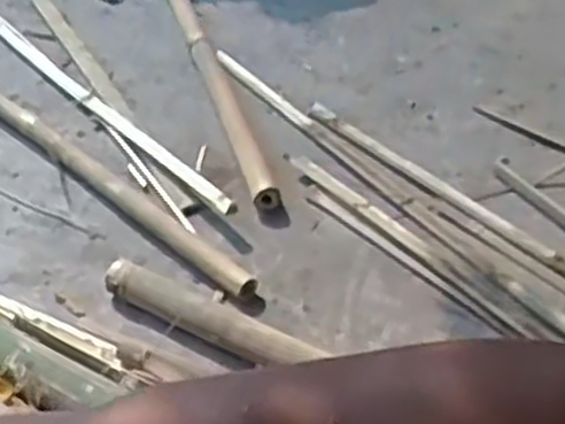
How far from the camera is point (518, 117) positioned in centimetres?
159.4

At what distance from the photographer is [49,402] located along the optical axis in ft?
3.179

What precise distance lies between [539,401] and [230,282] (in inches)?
33.58

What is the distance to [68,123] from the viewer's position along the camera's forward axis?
1517 millimetres

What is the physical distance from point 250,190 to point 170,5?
0.685m

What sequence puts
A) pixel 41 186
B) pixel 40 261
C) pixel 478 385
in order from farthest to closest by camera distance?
pixel 41 186 > pixel 40 261 > pixel 478 385

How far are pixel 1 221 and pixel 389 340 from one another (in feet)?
1.978

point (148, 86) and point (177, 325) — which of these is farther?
point (148, 86)

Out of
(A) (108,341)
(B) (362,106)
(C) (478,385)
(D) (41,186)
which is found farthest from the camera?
(B) (362,106)

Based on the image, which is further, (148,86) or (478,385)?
(148,86)

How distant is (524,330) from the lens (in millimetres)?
1146

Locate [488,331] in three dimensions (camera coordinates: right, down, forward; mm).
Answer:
(265, 153, 1159)

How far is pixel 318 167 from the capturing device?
140.4 cm

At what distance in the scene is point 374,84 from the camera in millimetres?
1662

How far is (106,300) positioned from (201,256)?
0.469 feet

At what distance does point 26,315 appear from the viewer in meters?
1.136

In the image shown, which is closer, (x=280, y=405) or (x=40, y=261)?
(x=280, y=405)

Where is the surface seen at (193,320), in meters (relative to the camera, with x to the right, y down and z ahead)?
(-0.111, 0.134, 1.102)

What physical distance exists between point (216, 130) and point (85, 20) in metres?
0.516

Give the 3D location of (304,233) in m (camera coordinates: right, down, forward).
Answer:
(0.032, 0.031, 1.287)

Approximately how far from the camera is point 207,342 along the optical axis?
3.651 feet

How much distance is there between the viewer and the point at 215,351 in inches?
43.62

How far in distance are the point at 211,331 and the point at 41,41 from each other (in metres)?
0.920
